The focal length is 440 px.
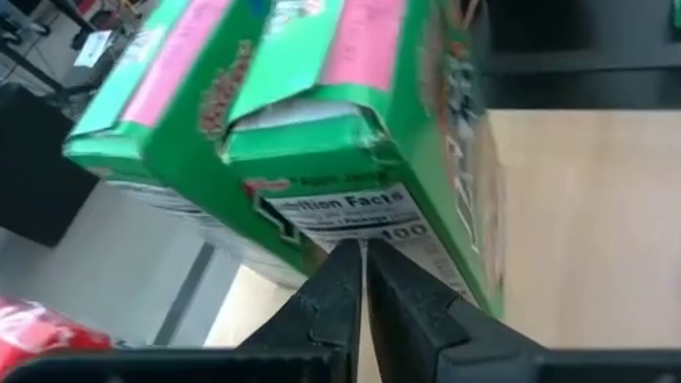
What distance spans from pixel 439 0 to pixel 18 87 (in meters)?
2.274

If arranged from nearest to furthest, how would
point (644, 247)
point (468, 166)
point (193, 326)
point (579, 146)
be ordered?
point (468, 166) → point (644, 247) → point (579, 146) → point (193, 326)

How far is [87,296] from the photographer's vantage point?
70.29 inches

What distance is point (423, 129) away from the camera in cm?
9.8

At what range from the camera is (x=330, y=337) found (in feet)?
0.199

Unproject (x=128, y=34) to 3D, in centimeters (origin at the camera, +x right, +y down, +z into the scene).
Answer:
(-138.1, -102.2, 277.1)

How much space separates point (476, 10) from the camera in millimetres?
462

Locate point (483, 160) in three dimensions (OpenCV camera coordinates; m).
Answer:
(0.049, -0.011, 0.155)

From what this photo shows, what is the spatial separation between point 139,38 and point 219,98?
1.39 inches

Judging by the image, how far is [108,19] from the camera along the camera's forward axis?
9.804 feet

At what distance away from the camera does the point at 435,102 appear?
0.356ft

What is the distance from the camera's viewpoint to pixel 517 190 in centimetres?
19.0

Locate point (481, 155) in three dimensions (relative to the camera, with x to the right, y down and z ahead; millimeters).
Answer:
(48, -12, 153)

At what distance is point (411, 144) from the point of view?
0.089 metres

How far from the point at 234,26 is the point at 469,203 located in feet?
0.290

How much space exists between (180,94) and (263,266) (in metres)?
0.095

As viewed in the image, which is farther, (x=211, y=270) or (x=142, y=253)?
(x=142, y=253)

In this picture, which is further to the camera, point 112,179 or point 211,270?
point 211,270

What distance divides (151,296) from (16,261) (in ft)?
3.557

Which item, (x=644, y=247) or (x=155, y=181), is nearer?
(x=155, y=181)

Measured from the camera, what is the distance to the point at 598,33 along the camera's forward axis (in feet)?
1.253

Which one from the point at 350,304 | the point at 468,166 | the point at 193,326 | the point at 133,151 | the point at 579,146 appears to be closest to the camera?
the point at 350,304

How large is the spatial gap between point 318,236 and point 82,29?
3658 mm
